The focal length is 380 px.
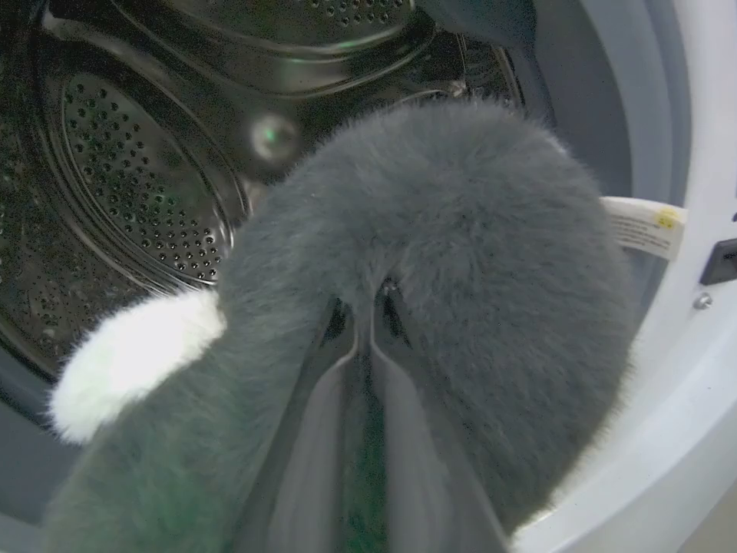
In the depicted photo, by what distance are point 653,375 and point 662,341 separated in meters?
0.021

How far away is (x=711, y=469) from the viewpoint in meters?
0.198

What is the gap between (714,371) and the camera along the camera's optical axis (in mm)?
180

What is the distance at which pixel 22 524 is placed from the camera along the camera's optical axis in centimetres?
15.1

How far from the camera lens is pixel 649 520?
214 mm

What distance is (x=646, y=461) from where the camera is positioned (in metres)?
0.209

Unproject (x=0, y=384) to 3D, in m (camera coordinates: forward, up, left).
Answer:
(0.173, -0.052, 0.176)

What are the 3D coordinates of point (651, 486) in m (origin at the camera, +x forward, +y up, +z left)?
(0.214, -0.124, -0.166)

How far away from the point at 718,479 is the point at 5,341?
0.394 meters

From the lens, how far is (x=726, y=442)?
193 mm

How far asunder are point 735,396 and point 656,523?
9.1 centimetres

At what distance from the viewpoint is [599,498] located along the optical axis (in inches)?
8.70

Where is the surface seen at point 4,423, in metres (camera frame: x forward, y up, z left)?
(0.167, -0.068, 0.167)

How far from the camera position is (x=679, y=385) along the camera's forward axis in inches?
7.18

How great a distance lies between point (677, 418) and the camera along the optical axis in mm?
195

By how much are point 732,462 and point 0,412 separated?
1.228 feet

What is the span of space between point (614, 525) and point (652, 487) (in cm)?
3.4
